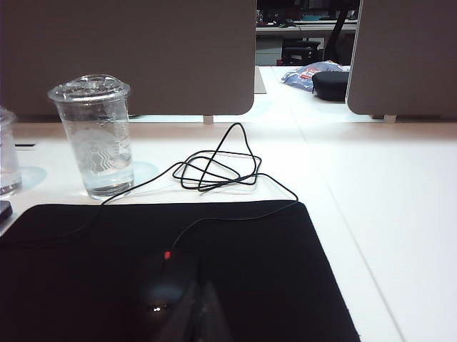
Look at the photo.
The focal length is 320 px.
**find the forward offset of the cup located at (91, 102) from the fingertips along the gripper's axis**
Roughly 0.299 meters

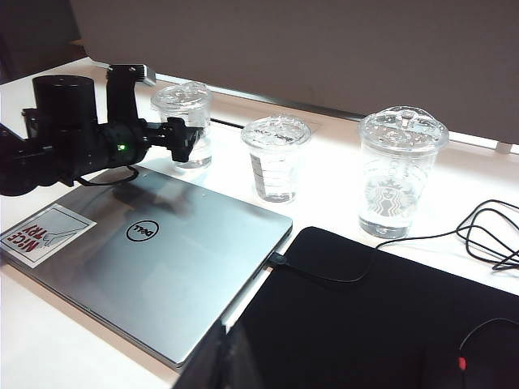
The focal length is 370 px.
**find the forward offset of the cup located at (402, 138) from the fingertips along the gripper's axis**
Roughly 0.310 meters

